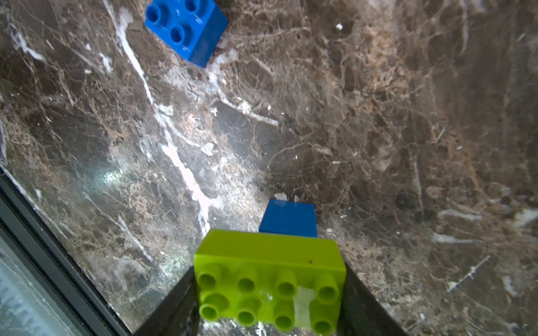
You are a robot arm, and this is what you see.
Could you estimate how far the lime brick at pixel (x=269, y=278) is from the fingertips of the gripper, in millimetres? 18 mm.
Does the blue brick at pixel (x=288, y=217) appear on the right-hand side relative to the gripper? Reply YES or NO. YES.
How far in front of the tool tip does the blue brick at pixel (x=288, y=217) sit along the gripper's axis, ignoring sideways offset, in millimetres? 29 mm.
